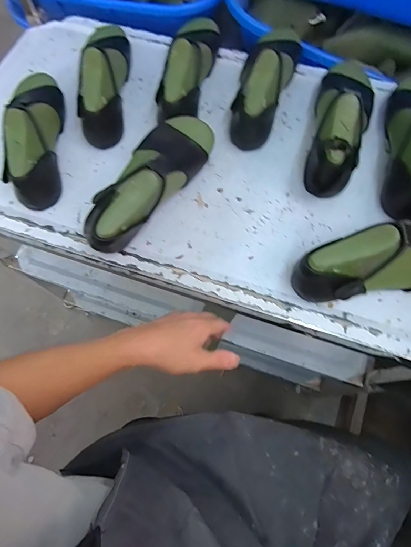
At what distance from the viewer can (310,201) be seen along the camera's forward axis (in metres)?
0.471

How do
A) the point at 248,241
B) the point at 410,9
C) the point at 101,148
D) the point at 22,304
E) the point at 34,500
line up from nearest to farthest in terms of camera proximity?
the point at 34,500 → the point at 248,241 → the point at 101,148 → the point at 410,9 → the point at 22,304

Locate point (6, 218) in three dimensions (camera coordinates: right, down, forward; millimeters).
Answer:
(-287, -79, 472)

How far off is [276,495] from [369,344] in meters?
0.255

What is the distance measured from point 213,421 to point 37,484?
30.0cm

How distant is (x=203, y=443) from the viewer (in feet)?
1.537

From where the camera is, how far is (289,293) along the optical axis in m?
0.421

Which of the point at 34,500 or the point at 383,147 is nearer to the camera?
the point at 34,500

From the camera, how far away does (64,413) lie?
41.29 inches

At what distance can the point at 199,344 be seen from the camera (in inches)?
15.75

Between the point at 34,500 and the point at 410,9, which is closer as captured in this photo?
the point at 34,500

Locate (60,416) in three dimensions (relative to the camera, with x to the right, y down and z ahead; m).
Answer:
(-0.462, 0.455, 1.047)

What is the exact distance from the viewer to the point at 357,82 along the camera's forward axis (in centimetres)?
51.4

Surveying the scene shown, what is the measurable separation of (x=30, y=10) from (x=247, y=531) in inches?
36.29

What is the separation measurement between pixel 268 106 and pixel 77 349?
1.354 ft

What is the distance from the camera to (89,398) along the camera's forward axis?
106.6 centimetres

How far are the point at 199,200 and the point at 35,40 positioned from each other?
0.440 m

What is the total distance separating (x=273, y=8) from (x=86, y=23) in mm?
359

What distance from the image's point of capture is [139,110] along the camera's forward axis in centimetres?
53.8

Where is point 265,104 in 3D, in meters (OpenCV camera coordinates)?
(0.082, -0.233, 0.453)

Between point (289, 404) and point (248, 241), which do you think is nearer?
point (248, 241)

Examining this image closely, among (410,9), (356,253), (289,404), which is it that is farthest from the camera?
(289,404)

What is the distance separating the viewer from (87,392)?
1.076m
